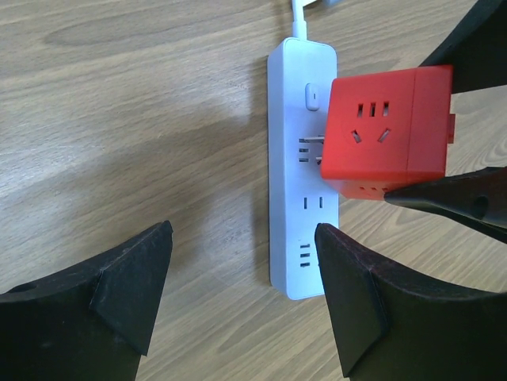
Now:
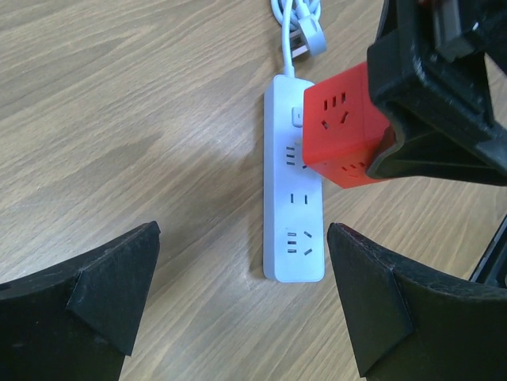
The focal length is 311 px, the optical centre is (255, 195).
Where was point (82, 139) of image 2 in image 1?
[213, 95]
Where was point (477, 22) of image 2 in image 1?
moved
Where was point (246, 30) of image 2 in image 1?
[387, 26]
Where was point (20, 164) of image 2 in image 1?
[149, 104]
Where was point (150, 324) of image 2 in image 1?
[227, 302]
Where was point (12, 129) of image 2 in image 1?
[149, 63]
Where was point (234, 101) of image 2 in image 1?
hidden
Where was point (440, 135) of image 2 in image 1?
moved
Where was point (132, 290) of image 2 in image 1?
on the gripper
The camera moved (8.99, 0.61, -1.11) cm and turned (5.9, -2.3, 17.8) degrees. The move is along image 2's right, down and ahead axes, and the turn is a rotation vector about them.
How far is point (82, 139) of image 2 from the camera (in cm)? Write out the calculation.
Same point in image 1: (213, 95)
Lens distortion: small
Without the rotation = (213, 95) rotated by (-5.9, 2.3, -17.8) degrees = (204, 144)
Disparity in x = 204 - 82 = 122 px
Pixels from centre = 204 - 255 = -51 px
Depth = (focal length × move right - pixels from centre × move ahead) / disparity = (311 × 8.99 - (-51) × (-1.11)) / 122 = (2795.89 - 56.61) / 122 = 2739.28 / 122 = 22.5 cm
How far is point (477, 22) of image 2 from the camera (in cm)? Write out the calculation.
Same point in image 1: it moved, so can't triangulate
Depth by eye ≈ 7.9 cm
